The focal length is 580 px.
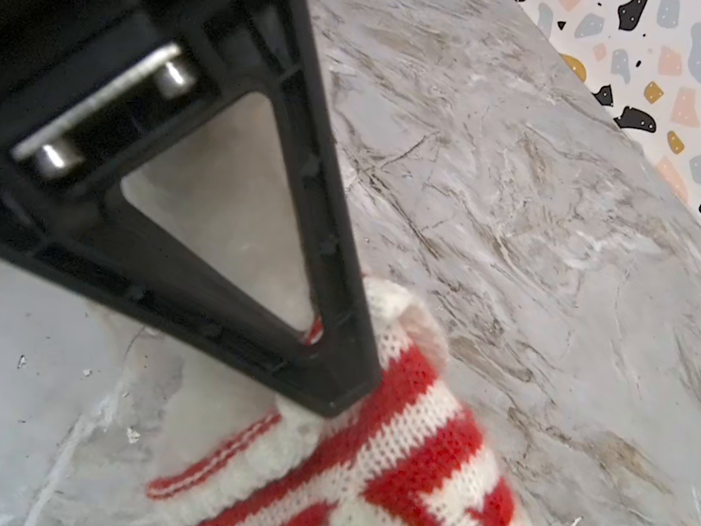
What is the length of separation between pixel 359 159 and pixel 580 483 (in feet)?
0.832

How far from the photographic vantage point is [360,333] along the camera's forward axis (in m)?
0.116

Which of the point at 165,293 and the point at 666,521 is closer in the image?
the point at 165,293

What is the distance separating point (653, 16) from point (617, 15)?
0.045 meters

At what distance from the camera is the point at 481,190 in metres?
0.472

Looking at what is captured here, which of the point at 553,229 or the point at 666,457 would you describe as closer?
the point at 666,457

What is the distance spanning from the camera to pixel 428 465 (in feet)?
0.389

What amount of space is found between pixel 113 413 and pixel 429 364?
189 millimetres

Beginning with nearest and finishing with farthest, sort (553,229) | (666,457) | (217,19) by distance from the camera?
(217,19)
(666,457)
(553,229)

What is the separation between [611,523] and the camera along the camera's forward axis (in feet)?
1.084

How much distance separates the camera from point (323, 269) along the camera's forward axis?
4.43 inches

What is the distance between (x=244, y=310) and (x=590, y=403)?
0.332 m

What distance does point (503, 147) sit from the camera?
0.524 metres

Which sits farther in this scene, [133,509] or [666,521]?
[666,521]

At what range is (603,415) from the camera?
0.379 metres

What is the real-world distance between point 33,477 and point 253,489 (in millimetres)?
152

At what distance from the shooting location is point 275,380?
11.5 cm

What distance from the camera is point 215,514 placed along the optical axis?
0.139 m

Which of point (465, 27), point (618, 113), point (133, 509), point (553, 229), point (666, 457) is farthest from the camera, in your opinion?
point (618, 113)

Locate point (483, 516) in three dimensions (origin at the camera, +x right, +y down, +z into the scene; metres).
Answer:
(0.027, 0.049, 0.116)

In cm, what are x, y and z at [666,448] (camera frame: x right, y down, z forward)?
(22.0, 12.1, 38.3)

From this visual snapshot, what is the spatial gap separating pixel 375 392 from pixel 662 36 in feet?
2.236

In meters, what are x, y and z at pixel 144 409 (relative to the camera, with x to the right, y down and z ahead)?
(-0.091, 0.062, 0.273)
